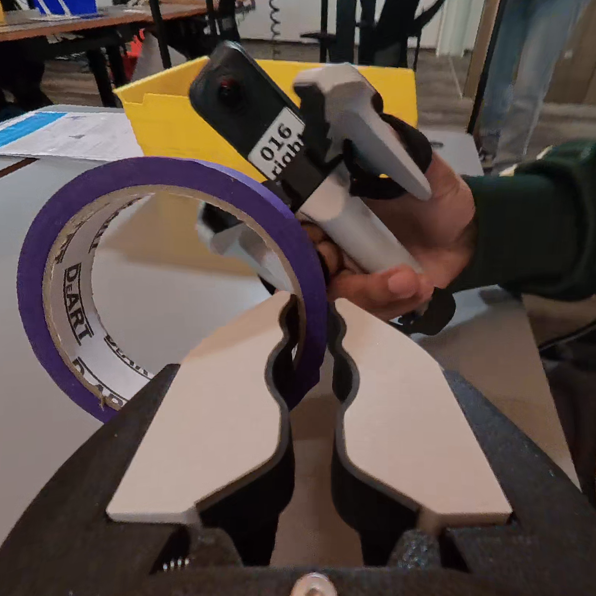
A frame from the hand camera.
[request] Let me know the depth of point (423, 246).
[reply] Estimated at 10.0 inches.
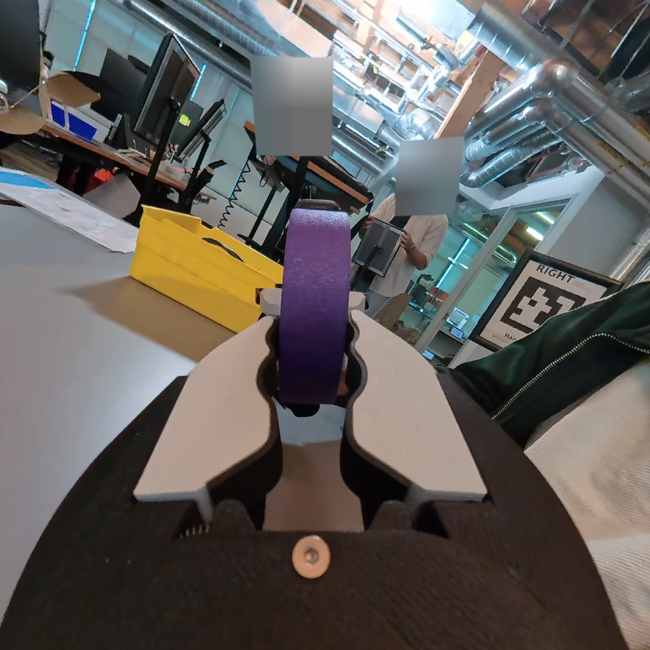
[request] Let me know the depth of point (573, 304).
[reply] Estimated at 35.4 inches.
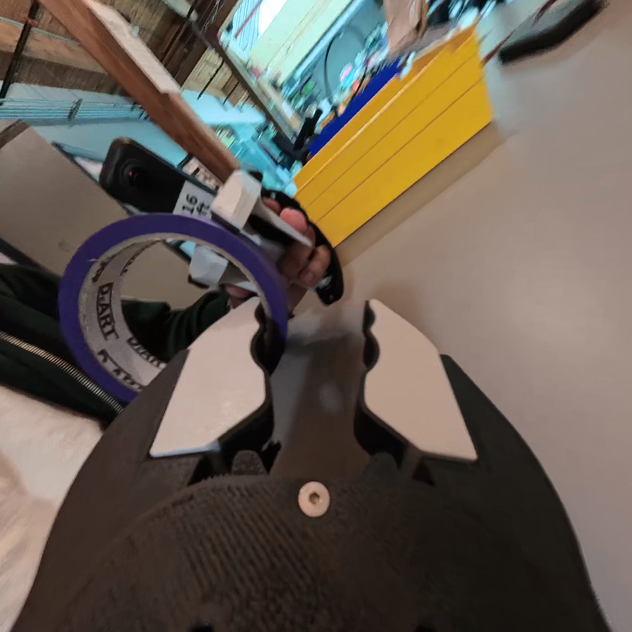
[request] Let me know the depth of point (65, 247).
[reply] Estimated at 141.0 inches.
